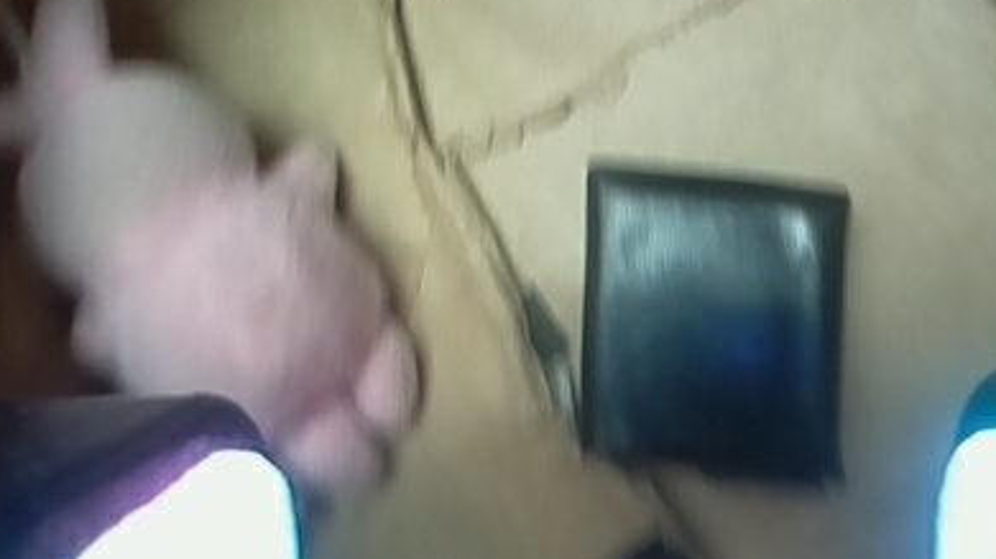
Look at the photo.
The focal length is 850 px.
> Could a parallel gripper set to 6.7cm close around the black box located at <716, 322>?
yes
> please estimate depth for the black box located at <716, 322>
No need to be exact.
about 14cm
